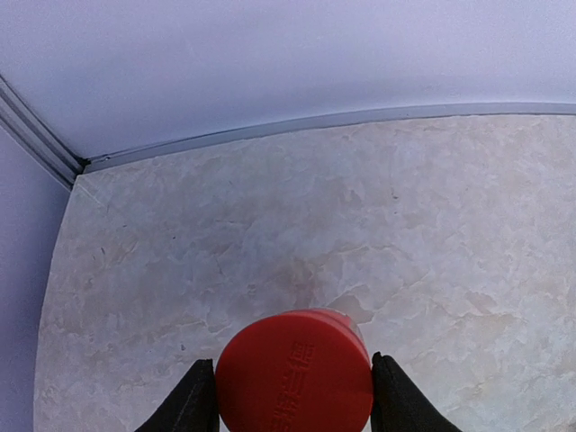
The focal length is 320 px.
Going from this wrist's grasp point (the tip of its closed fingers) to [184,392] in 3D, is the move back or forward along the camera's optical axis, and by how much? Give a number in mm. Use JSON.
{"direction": "back", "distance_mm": 23}

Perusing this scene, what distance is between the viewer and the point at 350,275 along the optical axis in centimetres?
24.8

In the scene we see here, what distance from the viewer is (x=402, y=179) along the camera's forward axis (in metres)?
0.282

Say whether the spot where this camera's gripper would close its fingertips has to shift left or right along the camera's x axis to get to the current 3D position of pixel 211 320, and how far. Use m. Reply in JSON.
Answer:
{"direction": "left", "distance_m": 0.066}

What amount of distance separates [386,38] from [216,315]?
1.001ft

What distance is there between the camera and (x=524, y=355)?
187 millimetres

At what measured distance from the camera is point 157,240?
0.295 meters

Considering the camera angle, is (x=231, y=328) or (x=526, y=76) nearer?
(x=231, y=328)

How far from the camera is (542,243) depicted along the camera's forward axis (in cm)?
22.6

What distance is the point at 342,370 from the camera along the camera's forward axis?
3.36 inches

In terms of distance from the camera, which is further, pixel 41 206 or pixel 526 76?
pixel 41 206

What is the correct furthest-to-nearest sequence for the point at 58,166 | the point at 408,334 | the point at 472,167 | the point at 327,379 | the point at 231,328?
the point at 58,166 → the point at 472,167 → the point at 231,328 → the point at 408,334 → the point at 327,379

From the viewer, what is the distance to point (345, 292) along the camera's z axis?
0.796 ft

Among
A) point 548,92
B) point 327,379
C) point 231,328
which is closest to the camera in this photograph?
point 327,379

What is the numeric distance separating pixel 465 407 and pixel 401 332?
0.264 feet

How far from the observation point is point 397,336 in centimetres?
21.9

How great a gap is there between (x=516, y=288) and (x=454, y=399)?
10.5 cm

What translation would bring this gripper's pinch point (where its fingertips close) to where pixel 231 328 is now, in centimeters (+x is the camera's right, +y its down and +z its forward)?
(-4.7, 3.9, 14.9)

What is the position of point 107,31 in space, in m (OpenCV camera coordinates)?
(-0.180, -0.184, 0.242)

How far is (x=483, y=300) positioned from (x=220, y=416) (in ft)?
0.722

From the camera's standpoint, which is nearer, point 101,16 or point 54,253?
point 101,16

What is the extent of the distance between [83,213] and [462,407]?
0.435 metres

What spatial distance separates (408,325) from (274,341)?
6.58 inches

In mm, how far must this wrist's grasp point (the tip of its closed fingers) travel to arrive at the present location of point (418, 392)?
42

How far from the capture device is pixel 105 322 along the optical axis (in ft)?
0.859

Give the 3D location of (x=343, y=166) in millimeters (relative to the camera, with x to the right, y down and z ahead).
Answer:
(52, -47, 300)

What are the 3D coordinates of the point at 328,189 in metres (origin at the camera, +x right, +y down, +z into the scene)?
(0.037, -0.025, 0.290)
